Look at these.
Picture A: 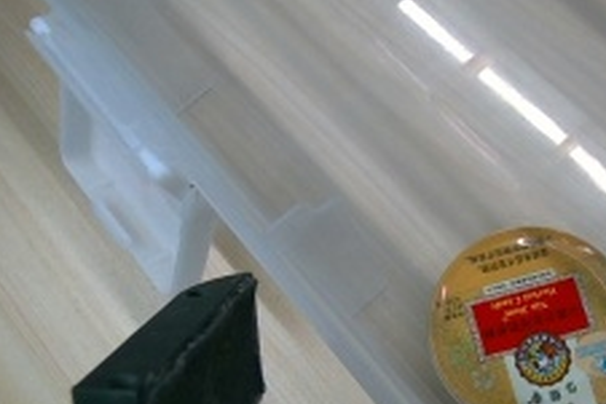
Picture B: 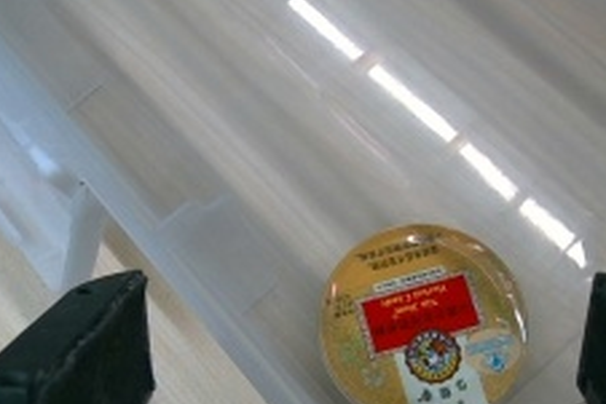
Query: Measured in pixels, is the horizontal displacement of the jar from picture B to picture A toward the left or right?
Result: right
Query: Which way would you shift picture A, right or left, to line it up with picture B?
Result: left
